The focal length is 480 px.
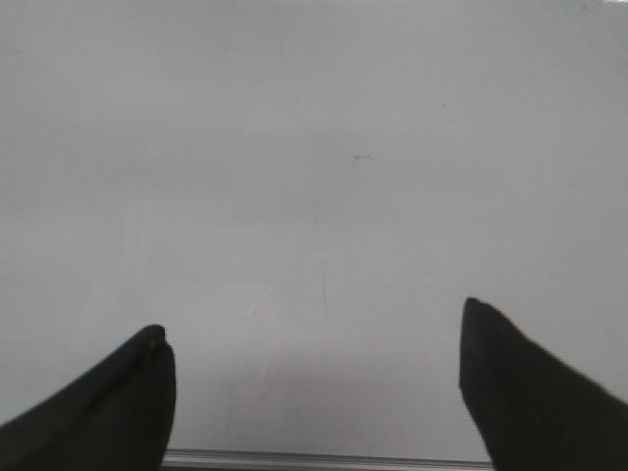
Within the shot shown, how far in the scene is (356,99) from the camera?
10.63 inches

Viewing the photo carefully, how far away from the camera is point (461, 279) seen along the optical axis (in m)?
0.315

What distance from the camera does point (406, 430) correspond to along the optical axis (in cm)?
37.0

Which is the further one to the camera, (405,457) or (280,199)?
(405,457)

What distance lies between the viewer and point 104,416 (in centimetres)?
8.1

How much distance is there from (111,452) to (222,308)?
0.818ft

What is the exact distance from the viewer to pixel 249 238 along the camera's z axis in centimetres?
30.8

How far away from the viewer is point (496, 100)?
0.269 m

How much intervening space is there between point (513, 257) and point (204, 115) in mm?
209

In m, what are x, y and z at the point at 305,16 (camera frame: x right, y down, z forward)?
(-0.003, -0.109, 0.254)

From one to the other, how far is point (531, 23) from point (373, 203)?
4.98 inches

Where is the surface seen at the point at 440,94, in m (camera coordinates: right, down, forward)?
(0.071, -0.072, 0.268)

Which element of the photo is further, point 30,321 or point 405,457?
point 405,457

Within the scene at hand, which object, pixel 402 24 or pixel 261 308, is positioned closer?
pixel 402 24

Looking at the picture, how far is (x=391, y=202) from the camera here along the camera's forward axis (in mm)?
295

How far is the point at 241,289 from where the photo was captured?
324 millimetres

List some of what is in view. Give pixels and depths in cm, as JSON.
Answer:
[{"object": "board", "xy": [315, 147], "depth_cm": 28.2}]

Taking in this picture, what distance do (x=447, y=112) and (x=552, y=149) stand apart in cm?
6.6
